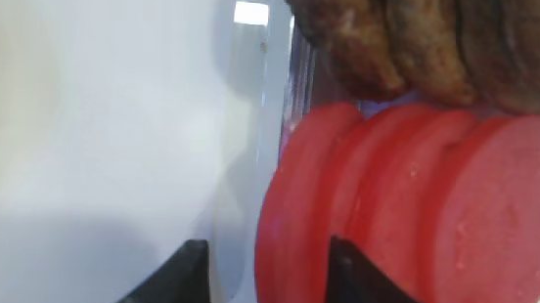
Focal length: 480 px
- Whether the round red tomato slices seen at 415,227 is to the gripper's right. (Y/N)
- Y
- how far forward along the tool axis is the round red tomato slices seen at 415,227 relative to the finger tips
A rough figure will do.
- Close to 1 inch.
